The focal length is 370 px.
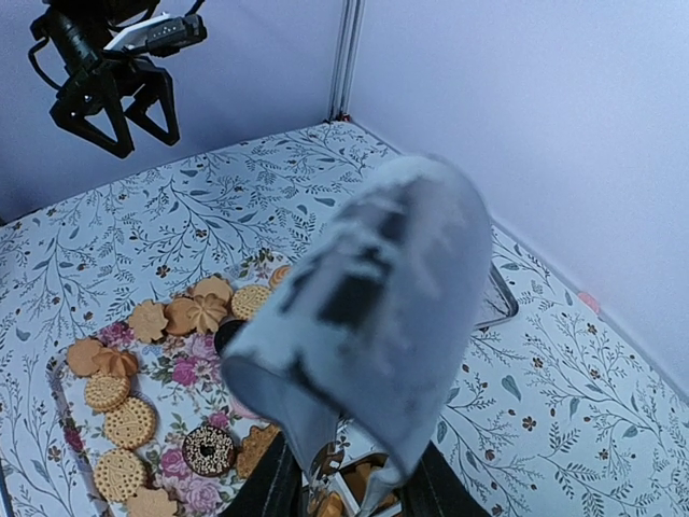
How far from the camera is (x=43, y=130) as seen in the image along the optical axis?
42.2cm

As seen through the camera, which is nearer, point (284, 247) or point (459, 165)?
point (284, 247)

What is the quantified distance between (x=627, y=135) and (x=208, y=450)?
57.2cm

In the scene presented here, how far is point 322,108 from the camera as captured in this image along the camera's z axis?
2.521 feet

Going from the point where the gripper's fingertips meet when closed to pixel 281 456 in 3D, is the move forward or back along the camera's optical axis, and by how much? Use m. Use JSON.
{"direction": "back", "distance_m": 0.017}

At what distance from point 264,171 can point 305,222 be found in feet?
0.449

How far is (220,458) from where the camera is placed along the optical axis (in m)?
0.247

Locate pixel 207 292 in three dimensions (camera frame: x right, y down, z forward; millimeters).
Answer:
(-143, 37, 359)

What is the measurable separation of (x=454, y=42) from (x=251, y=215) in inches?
16.48

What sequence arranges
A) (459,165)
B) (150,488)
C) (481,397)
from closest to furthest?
(150,488) < (481,397) < (459,165)

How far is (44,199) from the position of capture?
1.598ft

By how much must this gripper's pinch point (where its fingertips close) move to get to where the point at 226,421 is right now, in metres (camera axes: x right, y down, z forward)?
(-0.104, 0.090, 0.191)

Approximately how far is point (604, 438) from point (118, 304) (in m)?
0.563

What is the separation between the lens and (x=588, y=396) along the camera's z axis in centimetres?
34.4

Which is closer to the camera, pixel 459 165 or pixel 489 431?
pixel 489 431

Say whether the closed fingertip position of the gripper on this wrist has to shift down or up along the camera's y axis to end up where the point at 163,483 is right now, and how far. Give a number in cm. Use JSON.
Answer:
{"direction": "down", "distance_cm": 13.2}

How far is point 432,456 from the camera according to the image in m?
0.075

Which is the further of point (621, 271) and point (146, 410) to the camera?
point (621, 271)

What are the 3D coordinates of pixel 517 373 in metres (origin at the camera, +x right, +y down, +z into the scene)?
(0.189, 0.129, 0.362)

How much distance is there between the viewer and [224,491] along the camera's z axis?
241 millimetres

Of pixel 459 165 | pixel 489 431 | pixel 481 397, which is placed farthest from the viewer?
pixel 459 165

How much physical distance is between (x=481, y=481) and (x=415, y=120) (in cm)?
58.2

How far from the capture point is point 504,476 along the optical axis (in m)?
0.277

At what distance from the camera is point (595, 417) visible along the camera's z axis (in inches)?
12.83

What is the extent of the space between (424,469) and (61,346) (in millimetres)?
394

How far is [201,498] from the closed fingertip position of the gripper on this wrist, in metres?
0.229

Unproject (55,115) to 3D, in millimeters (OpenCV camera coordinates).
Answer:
(-251, -121, 232)
